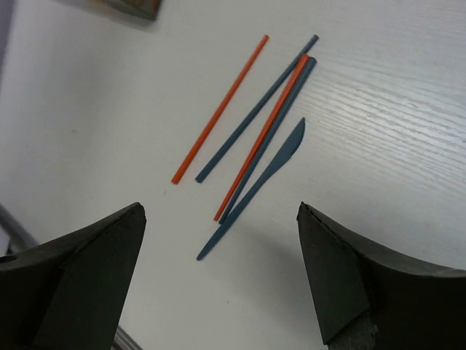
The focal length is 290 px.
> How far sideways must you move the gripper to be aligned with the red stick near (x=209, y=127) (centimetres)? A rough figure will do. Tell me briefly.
About 2 cm left.
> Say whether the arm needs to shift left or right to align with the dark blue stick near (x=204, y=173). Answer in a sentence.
Pretty sure it's left.
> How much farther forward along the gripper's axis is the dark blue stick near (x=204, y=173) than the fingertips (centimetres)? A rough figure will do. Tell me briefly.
Approx. 12 cm.
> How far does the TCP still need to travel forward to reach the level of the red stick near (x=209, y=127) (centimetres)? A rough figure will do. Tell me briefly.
Close to 16 cm.
